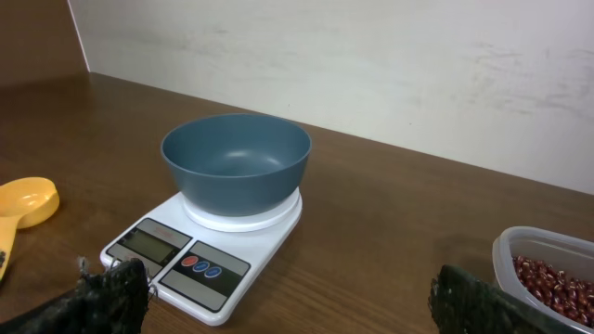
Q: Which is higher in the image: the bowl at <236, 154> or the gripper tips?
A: the bowl at <236, 154>
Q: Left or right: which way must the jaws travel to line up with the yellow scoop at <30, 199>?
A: left
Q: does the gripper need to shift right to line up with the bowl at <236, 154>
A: no
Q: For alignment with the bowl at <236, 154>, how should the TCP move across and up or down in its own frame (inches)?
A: left by 3.3 in and down by 3.5 in
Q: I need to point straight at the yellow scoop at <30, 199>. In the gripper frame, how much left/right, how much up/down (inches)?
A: left by 12.7 in and down by 4.6 in
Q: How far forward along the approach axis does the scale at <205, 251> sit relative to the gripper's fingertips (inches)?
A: 6.6 in
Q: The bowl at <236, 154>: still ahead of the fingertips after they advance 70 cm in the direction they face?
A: no
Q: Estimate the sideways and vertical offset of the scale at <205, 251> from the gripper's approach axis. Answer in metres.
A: left by 0.091 m and down by 0.134 m
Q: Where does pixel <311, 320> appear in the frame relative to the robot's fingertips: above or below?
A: below
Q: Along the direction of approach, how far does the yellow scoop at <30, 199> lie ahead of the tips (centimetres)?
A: 23.8 cm
